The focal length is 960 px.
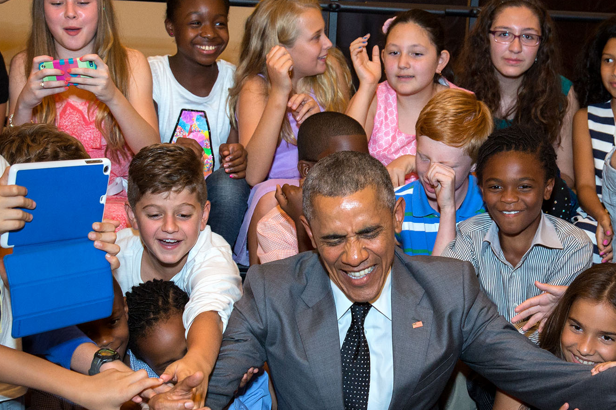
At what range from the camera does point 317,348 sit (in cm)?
236

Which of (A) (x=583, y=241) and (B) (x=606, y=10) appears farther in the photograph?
(B) (x=606, y=10)

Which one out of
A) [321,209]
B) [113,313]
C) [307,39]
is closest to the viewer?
[321,209]

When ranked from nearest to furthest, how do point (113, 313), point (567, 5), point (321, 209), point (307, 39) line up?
1. point (321, 209)
2. point (113, 313)
3. point (307, 39)
4. point (567, 5)

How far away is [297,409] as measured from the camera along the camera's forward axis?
94.8 inches

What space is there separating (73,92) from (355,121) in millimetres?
1003

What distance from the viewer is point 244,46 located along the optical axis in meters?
3.81

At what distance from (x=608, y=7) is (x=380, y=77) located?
3268mm

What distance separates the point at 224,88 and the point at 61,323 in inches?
64.2

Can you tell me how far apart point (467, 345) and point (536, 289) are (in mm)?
595

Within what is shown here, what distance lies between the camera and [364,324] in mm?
2408

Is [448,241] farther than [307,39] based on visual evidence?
No

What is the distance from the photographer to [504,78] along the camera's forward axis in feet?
12.2

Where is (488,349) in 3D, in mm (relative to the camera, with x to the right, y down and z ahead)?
(464, 371, 2415)

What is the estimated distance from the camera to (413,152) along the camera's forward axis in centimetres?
355

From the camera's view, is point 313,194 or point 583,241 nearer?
point 313,194

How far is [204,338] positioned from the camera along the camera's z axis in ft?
7.72

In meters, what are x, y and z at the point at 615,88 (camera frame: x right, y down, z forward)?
(1.15, -0.44, 3.57)

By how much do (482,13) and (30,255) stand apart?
216cm

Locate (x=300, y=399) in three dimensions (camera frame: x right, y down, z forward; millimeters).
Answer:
(-20, 490, 2387)

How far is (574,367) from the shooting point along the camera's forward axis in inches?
91.8

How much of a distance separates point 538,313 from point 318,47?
146cm

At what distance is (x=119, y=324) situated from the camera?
9.06 feet
